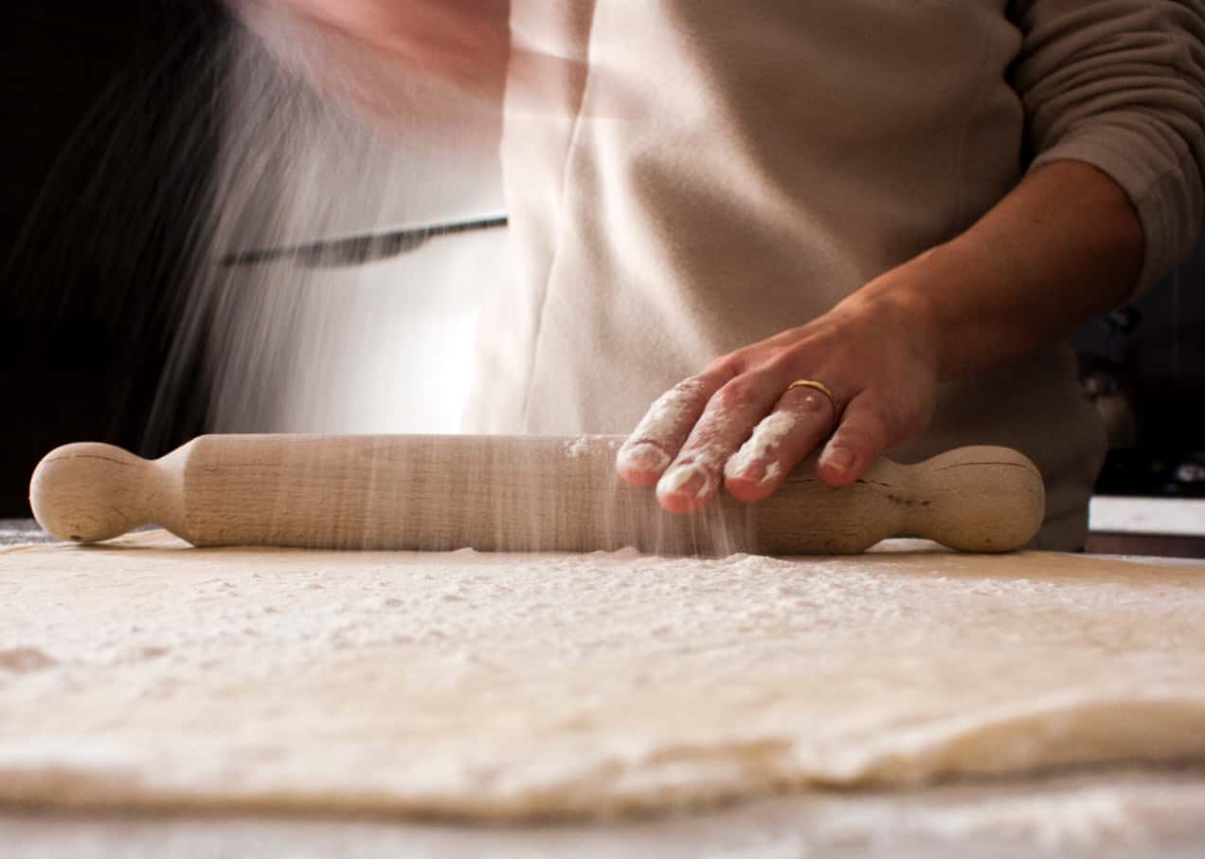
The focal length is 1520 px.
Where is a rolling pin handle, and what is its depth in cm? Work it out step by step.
Pixel: (97, 492)
Edge pixels: (29, 490), (177, 503)
Apparent span = √((177 - 29)² + (503 - 490)²) = 149 px
Actual span ≈ 6.4 cm
Depth = focal length × actual span / apparent span = 1520 × 6.4 / 149 = 65.3 cm
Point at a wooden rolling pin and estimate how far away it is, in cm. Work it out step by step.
Pixel: (508, 501)
Edge pixels: (30, 486), (1042, 508)
Apparent span = √((1042 - 30)² + (508 - 486)²) = 1012 px
Actual span ≈ 42.7 cm
Depth = focal length × actual span / apparent span = 1520 × 42.7 / 1012 = 64.1 cm
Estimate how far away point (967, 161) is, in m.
0.820
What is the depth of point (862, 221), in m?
0.806
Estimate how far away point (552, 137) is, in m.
0.927
